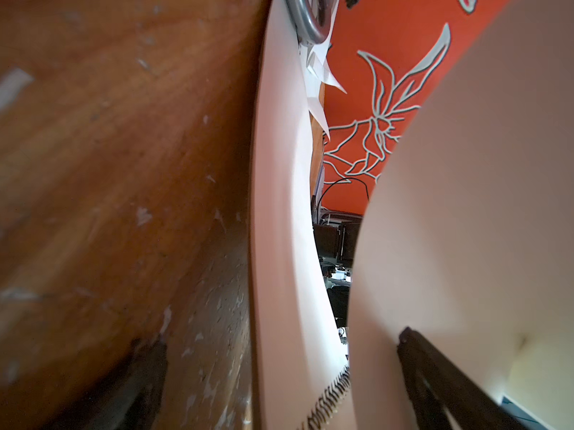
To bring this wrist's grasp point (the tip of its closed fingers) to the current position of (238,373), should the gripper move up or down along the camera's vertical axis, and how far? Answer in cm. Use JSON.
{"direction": "down", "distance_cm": 7.1}

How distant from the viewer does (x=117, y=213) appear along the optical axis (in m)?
0.069

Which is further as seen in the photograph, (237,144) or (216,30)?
(237,144)

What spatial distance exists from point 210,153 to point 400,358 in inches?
4.59

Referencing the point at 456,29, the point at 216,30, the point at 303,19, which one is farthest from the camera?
the point at 456,29

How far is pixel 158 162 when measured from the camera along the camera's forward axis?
3.25 inches

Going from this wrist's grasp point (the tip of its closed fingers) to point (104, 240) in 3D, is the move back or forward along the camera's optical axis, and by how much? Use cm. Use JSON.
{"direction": "back", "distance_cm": 3.0}

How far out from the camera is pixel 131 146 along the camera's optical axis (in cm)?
7.1

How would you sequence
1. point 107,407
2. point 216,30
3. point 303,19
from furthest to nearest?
point 303,19 → point 216,30 → point 107,407

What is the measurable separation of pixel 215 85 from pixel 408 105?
0.635 m

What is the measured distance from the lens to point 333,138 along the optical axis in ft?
2.363

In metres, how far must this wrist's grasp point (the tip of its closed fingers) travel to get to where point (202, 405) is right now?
0.082

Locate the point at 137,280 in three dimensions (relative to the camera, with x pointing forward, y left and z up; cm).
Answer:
(8.0, 5.1, -2.1)

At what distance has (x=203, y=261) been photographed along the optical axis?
12.0 cm

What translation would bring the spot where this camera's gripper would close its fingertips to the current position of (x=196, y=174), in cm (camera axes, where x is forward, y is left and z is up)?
(0.9, 3.6, 6.5)

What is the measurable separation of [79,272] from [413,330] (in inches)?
4.41

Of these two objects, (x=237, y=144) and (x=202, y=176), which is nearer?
(x=202, y=176)

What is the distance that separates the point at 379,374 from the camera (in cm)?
9.4

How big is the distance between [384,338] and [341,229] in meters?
0.434

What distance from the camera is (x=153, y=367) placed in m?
0.085

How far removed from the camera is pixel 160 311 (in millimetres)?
93

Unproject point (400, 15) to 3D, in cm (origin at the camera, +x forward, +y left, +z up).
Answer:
(49.9, -23.2, 38.6)

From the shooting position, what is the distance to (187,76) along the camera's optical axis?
9.2 centimetres

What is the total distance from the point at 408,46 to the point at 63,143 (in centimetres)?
66.0

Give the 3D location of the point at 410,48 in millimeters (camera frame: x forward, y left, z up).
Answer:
(532, -268, 342)

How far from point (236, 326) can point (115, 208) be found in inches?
5.33

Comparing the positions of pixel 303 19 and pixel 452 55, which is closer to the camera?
pixel 303 19
